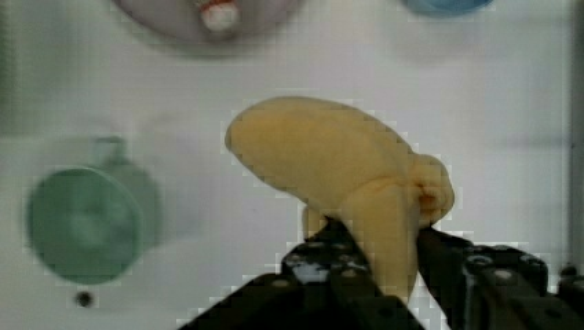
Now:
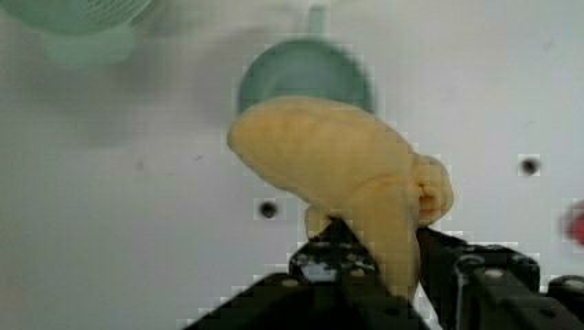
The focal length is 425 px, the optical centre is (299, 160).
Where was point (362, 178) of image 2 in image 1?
moved
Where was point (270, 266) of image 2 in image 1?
[460, 132]
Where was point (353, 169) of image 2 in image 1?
moved
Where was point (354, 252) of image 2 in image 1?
on the gripper
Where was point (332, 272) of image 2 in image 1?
on the gripper
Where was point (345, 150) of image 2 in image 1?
moved
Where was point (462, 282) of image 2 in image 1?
on the gripper
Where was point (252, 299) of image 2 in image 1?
on the gripper
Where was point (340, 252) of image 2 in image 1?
on the gripper
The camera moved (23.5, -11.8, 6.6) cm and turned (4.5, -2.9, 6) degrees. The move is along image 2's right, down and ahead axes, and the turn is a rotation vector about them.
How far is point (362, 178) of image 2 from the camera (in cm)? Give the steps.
Same point in image 1: it moved, so can't triangulate
Depth by eye ≈ 16.5 cm
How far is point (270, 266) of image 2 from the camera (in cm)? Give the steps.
Same point in image 1: (460, 132)
Lens distortion: small
Corrected for the turn = (460, 132) rotated by (-4.5, 2.9, -6) degrees = (482, 147)
Disparity in x = 482 − 270 = 212 px
Pixels from centre = 482 − 299 = 183 px
Depth = (focal length × move right − pixels from centre × move ahead) / disparity = (425 × 23.5 − 183 × 6.6) / 212 = (9987.5 − 1207.8) / 212 = 8779.7 / 212 = 41.4 cm
